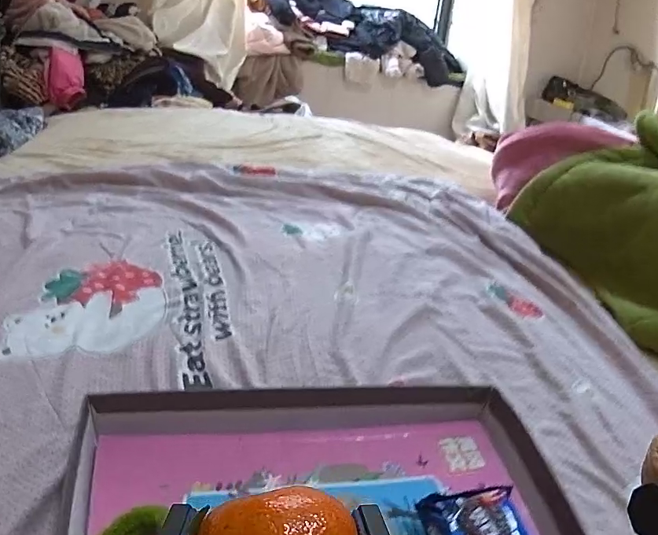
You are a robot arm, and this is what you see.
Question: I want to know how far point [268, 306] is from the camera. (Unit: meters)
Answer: 0.5 metres

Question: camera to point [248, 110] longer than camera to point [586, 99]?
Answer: no

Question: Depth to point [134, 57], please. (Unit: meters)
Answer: 1.6 metres

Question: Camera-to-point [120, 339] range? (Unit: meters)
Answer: 0.4 metres

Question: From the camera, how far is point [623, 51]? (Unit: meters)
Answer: 2.7 metres

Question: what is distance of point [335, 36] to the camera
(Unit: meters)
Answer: 2.6 metres

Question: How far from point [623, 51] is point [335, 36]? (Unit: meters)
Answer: 2.0 metres

